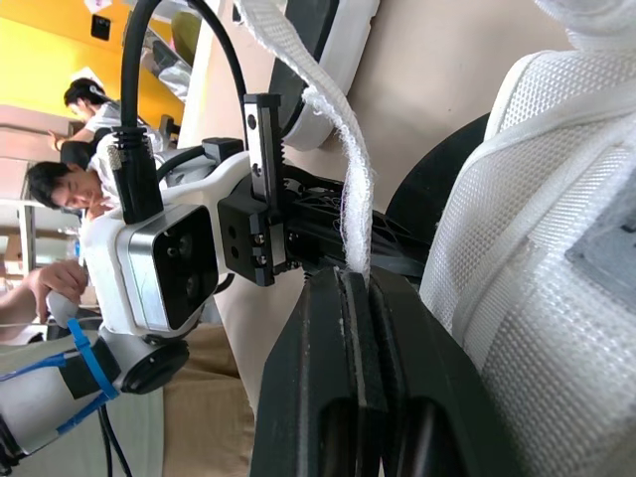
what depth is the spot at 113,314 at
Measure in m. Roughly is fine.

0.15

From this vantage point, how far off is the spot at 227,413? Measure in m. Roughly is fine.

0.71

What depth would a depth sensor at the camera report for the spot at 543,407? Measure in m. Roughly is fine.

0.06

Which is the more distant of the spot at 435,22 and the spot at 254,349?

spot at 254,349

